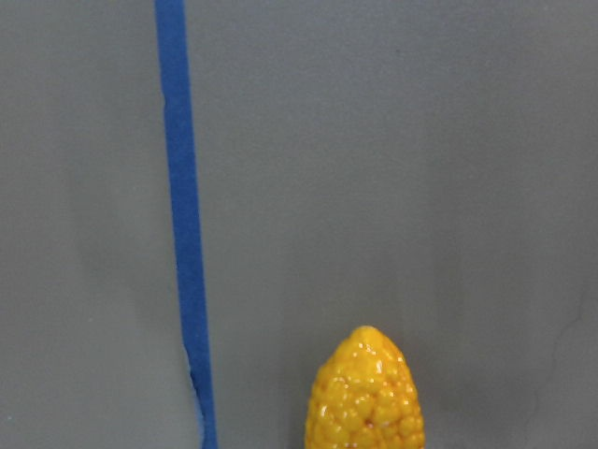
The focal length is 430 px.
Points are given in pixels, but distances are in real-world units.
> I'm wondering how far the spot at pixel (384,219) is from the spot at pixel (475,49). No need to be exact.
6 cm
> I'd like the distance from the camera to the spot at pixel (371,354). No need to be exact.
13 cm
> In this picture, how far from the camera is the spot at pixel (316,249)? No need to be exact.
15 cm
